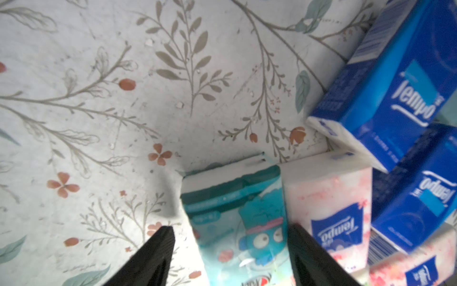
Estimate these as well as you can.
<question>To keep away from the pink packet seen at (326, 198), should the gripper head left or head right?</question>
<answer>Left.</answer>
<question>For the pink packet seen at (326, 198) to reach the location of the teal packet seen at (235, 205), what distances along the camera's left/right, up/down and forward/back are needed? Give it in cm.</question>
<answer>Left: 5.0 centimeters, down: 0.1 centimeters, back: 0.7 centimeters.</answer>
